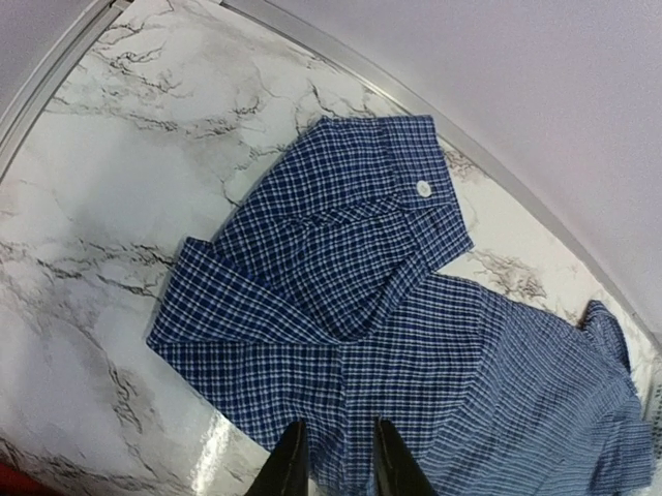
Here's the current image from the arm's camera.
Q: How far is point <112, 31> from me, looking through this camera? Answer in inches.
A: 6.5 in
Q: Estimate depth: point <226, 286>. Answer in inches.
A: 6.3 in
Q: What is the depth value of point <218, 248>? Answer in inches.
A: 6.9 in
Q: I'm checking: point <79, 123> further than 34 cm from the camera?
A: No
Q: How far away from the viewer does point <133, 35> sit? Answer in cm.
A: 17.3 cm
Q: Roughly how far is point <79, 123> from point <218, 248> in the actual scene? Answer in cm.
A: 12.1 cm
